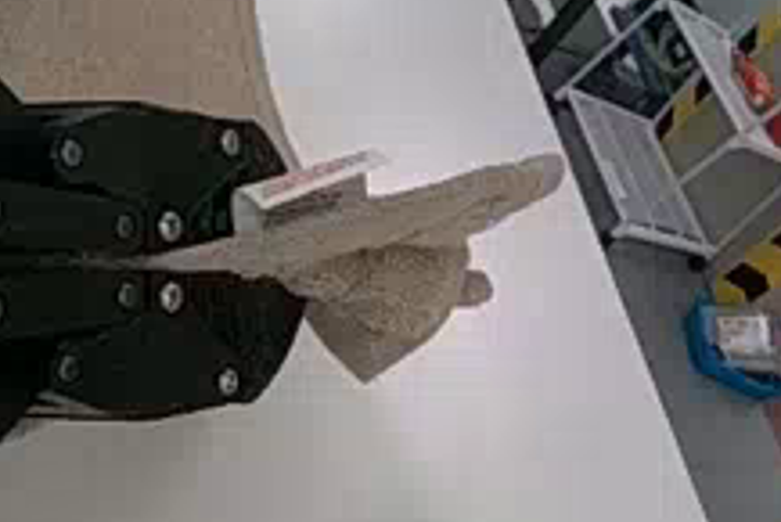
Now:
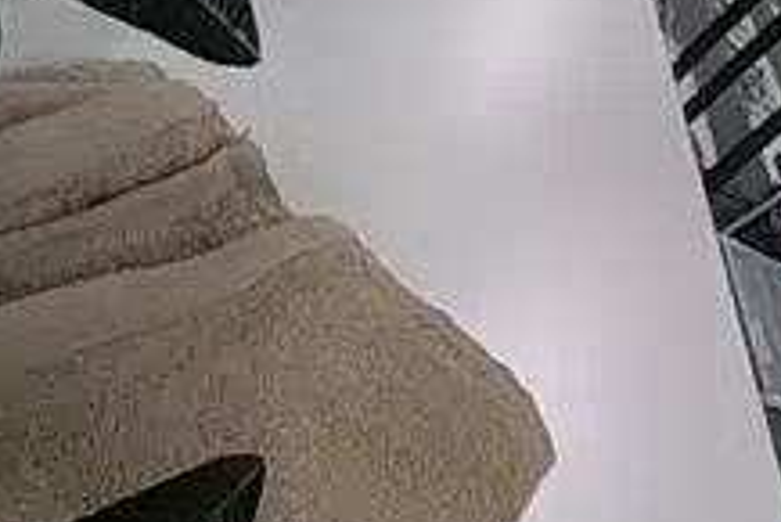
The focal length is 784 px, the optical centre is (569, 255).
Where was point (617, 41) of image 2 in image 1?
out of view
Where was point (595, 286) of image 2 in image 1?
[411, 57]
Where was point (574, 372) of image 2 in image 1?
[399, 113]
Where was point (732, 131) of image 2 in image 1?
out of view
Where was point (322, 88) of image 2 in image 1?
out of view
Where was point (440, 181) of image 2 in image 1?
out of view
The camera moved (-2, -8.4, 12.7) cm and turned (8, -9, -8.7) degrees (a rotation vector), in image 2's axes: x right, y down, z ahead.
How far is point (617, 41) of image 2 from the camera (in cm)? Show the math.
Match in image 1: out of view, so can't triangulate
Estimated depth: about 63.8 cm
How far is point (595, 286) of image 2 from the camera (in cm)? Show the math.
Match in image 1: (411, 57)
Lens distortion: small
Without the rotation = (411, 57) rotated by (-8, 9, 8.7) degrees = (561, 161)
Disparity in y = 161 - 286 = -125 px
Pixels from centre = 161 - 255 = -94 px
Depth = (focal length * move down - pixels from centre * move ahead) / disparity = (784 * (-8.4) - (-94) * 12.7) / (-125) = (-6585.6 - (-1193.8)) / (-125) = -5391.8 / (-125) = 43.1 cm
